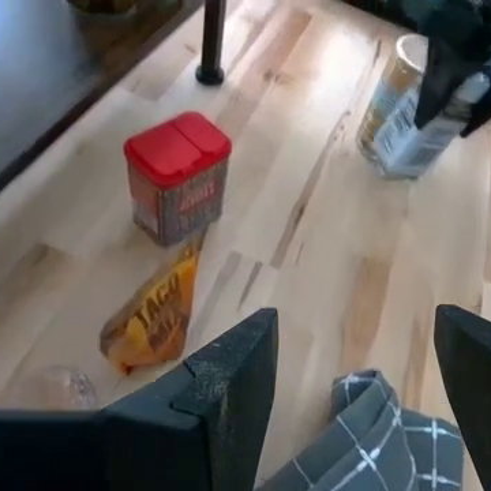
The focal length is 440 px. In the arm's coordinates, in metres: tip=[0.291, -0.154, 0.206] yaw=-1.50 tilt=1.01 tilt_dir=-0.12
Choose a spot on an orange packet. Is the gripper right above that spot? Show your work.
Orange packet: at (142, 336)
Where the gripper would land: (235, 471)
Error right in the picture ≈ -0.065 m
Error up in the picture ≈ 0.054 m
Picture right, in the arm's axes = (cos(yaw), sin(yaw)) = (cos(-1.50), sin(-1.50)) = (0.071, -0.997)
Picture up, in the arm's axes = (-sin(yaw), cos(yaw)) = (0.997, 0.071)
Move = error right × picture right + error up × picture up = -0.065 × (0.071, -0.997) + 0.054 × (0.997, 0.071) = (0.049, 0.069) m
Goal = tip + move = (0.291, -0.154) + (0.049, 0.069) = (0.340, -0.085) m
Distance to move = √(0.049² + 0.069²) = 0.085 m
Lined up (within 0.02 m)? 0.085 ≥ 0.02, so no
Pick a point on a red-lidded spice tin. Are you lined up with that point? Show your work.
Red-lidded spice tin: at (176, 154)
Where the gripper would land: (235, 471)
Error right in the picture ≈ -0.068 m
Error up in the picture ≈ 0.173 m
Picture right, in the arm's axes = (cos(yaw), sin(yaw)) = (cos(-1.50), sin(-1.50)) = (0.071, -0.997)
Picture up, in the arm's axes = (-sin(yaw), cos(yaw)) = (0.997, 0.071)
Move = error right × picture right + error up × picture up = -0.068 × (0.071, -0.997) + 0.173 × (0.997, 0.071) = (0.168, 0.080) m
Goal = tip + move = (0.291, -0.154) + (0.168, 0.080) = (0.459, -0.074) m
Distance to move = √(0.168² + 0.080²) = 0.186 m
Lined up (within 0.02 m)? 0.186 ≥ 0.02, so no
